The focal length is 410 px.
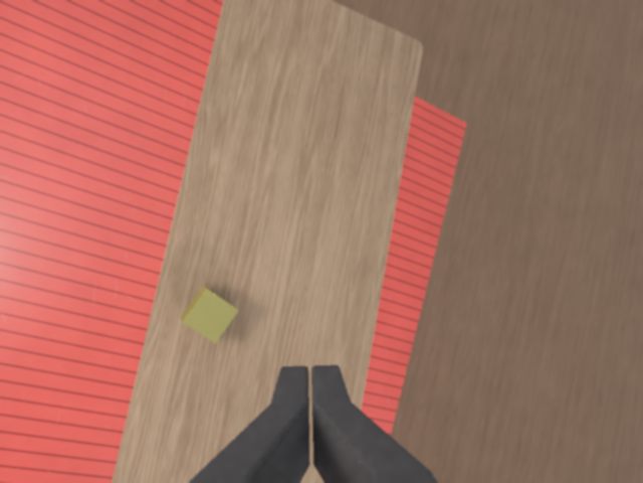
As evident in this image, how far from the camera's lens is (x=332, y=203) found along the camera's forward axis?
0.472 meters

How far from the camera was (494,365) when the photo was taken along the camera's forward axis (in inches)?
57.70

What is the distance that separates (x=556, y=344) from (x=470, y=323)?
0.419m

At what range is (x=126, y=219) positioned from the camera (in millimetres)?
394

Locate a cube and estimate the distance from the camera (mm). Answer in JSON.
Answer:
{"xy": [209, 314], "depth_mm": 382}

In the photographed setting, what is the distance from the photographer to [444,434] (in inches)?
54.24

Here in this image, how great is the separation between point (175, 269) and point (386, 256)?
239mm

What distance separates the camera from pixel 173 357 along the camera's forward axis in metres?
0.404

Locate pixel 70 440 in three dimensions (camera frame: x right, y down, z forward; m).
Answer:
(-0.226, 0.179, 0.371)

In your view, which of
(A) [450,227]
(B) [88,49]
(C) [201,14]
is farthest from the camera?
(A) [450,227]

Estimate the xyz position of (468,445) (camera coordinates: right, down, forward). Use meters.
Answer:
(0.504, 0.697, 1.412)

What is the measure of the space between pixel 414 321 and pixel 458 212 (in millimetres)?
1015

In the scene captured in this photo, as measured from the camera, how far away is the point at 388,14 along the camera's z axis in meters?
1.360

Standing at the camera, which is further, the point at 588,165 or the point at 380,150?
the point at 588,165

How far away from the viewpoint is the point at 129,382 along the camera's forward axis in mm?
390

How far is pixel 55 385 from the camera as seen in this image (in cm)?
36.8

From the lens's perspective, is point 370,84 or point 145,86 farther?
point 370,84

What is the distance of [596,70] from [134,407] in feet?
6.775
